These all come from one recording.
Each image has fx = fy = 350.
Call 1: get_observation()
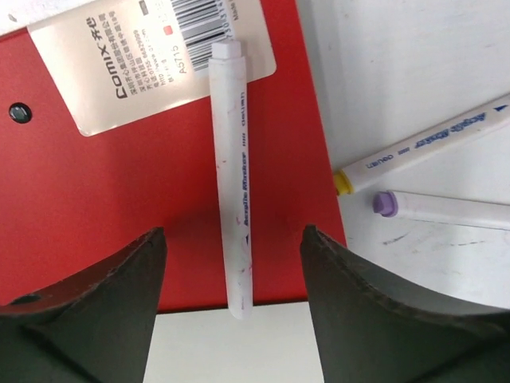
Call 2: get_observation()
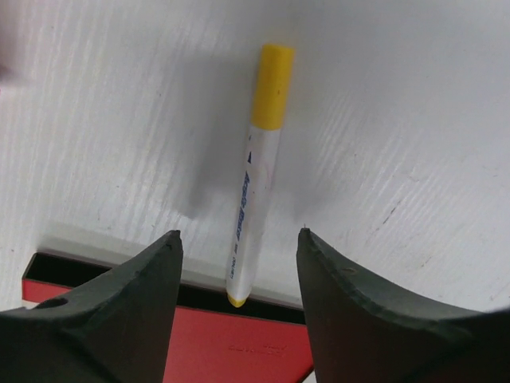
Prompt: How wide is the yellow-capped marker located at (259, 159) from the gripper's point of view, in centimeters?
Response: Something like 1.3cm.

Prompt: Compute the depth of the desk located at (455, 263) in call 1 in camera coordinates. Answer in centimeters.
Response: Around 18.7cm.

